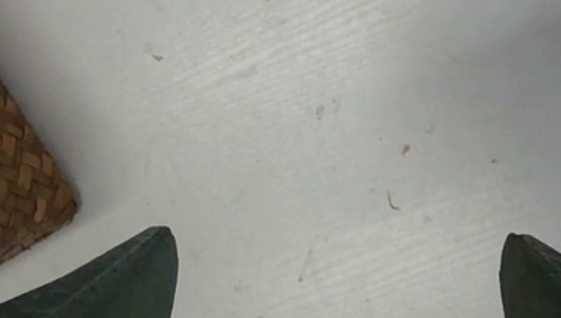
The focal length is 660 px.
Operator: the camera and pixel (x=351, y=187) less than 45 cm apart?
Robot: Yes.
Operator: which one closer to camera, pixel (x=214, y=40) or pixel (x=532, y=268)? Reply in plain English.
Robot: Pixel (x=532, y=268) is nearer the lens.
Operator: What's the distance from my viewpoint to pixel (x=82, y=34)? In cm, please. Reply in plain English.
Robot: Estimated at 34.8 cm.
Operator: Estimate depth: pixel (x=243, y=9). In cm, please. Reply in plain English.
Robot: Its depth is about 32.2 cm.
Operator: How far is pixel (x=240, y=165) from where the picture was taken? In cm, please. Reply in plain English.
Robot: 34.3 cm or so.
